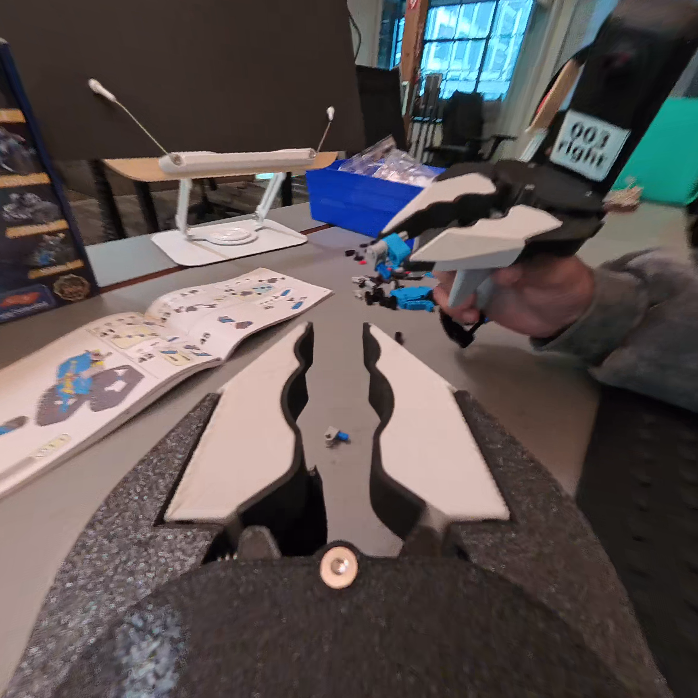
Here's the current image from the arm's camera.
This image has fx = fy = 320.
Prompt: I want the one farther from the camera, the surface at (389, 534) or the surface at (30, 225).
Response: The surface at (30, 225).

Prompt: Give the depth of the surface at (82, 120) relative to the camera.
Response: 334 millimeters.

Prompt: What's the depth of the surface at (226, 403) in this frame?
Response: 89 millimeters.

Prompt: Determine whether the surface at (136, 149) is positioned at a distance of less than 200 millimeters from the camera. (yes/no)
Response: No.

Prompt: In the actual world, the surface at (226, 403) is how far from the surface at (136, 149)?
Response: 415 millimeters.

Prompt: How far off is the surface at (240, 194) from whoever took this picture?
Response: 3202 millimeters.

Prompt: Is the surface at (144, 151) more than 800 millimeters from where the picture was taken? (yes/no)
Response: No.

